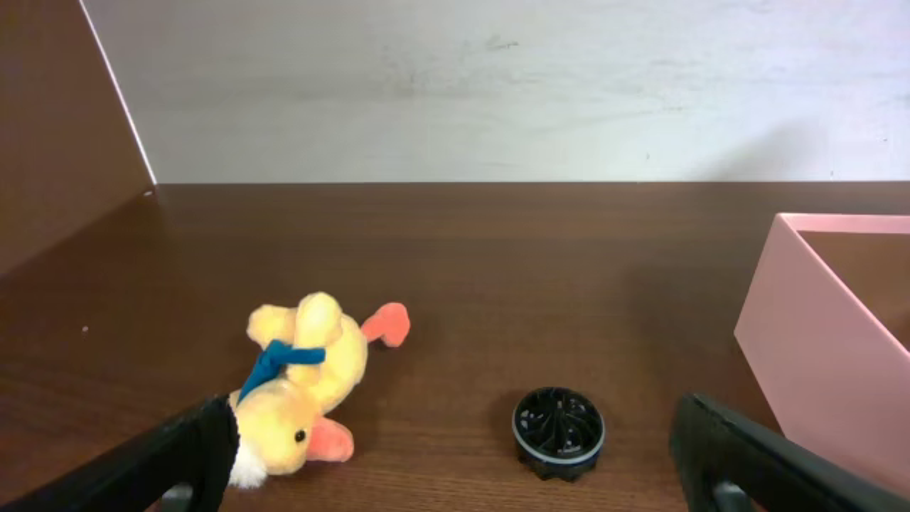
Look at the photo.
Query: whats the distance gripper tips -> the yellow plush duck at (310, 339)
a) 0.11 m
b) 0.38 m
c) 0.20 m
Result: c) 0.20 m
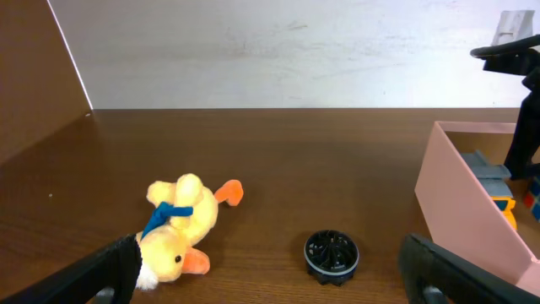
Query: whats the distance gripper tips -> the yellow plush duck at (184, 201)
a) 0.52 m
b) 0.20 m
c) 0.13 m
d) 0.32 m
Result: b) 0.20 m
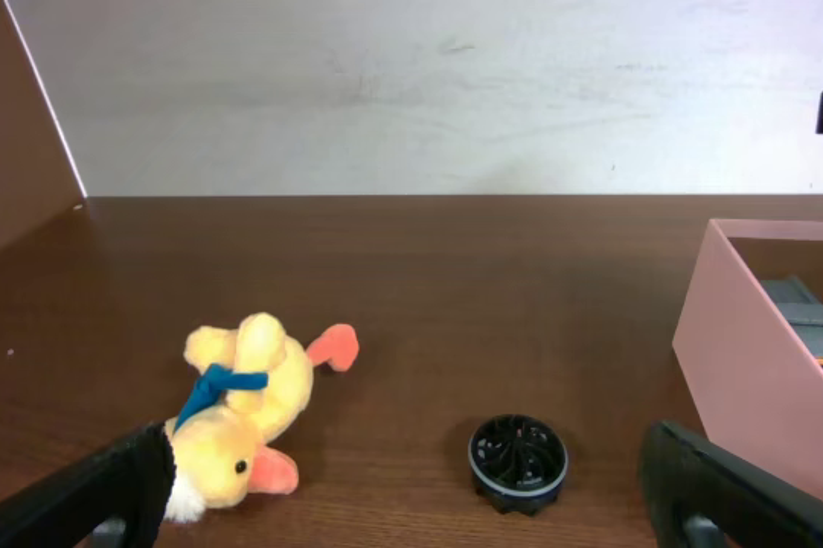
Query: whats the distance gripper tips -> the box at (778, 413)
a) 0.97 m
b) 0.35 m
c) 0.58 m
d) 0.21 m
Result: d) 0.21 m
